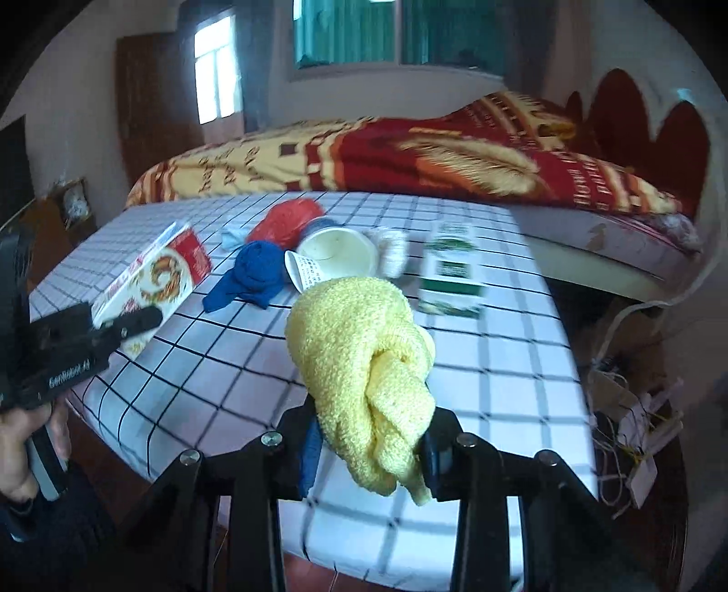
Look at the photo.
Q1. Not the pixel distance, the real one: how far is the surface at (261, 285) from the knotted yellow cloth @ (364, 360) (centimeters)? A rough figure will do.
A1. Approx. 20 cm.

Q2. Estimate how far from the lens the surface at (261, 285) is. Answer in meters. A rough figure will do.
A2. Approx. 0.26 m.

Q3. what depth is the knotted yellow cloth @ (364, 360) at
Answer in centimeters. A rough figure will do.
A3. Approx. 9 cm.

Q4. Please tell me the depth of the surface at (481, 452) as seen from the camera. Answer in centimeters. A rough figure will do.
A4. Approx. 7 cm.

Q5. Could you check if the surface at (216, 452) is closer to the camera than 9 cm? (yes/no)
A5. No.

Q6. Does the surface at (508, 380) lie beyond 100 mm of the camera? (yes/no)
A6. Yes.

